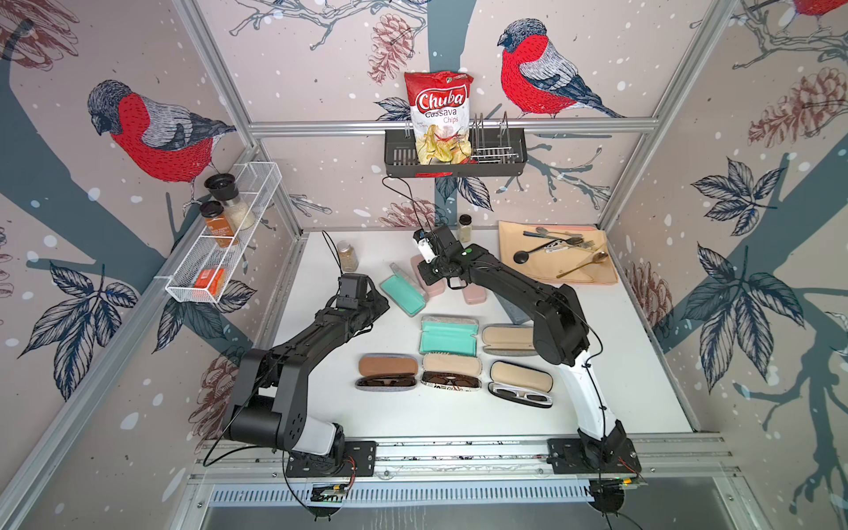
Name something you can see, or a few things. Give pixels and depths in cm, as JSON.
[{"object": "brown case with sunglasses", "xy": [381, 371], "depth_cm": 86.7}, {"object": "small jar at back", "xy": [465, 234], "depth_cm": 115.1}, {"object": "iridescent cutlery piece", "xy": [539, 235], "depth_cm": 120.5}, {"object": "orange spice jar", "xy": [217, 225], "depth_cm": 70.9}, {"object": "black ladle spoon", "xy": [520, 256], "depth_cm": 113.6}, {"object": "small orange box", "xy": [207, 278], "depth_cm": 67.9}]
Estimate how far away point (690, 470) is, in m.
0.74
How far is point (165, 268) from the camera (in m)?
0.66
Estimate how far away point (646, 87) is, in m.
0.89
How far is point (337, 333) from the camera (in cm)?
61.9
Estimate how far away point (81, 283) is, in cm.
52.2
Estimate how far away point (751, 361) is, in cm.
69.9
